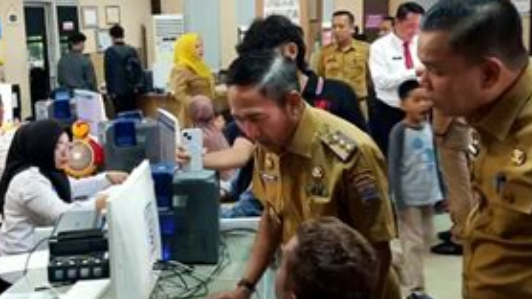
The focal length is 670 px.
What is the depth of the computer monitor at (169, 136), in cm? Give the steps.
Edge pixels: (164, 109), (169, 164)
Physical size ≈ 25.5 cm
Apparent size = √((169 − 164)² + (164 − 109)²) = 55 px
Depth = focal length × physical size ÷ apparent size = 670 × 25.5 ÷ 55 = 310.6 cm
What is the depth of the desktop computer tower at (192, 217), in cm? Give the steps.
Edge pixels: (195, 171), (195, 264)
Physical size ≈ 33.6 cm
Apparent size = 264 − 171 = 93 px
Depth = focal length × physical size ÷ apparent size = 670 × 33.6 ÷ 93 = 242.1 cm
